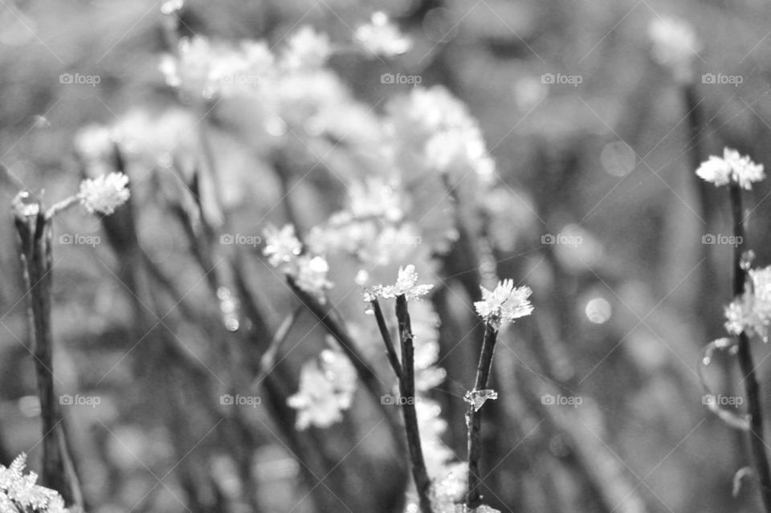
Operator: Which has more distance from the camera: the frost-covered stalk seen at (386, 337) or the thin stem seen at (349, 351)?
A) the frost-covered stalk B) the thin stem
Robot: B
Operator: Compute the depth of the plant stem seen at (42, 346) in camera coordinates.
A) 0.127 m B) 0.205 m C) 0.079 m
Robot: A
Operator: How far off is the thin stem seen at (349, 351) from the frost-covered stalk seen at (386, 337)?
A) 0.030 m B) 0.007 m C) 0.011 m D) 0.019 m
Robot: A
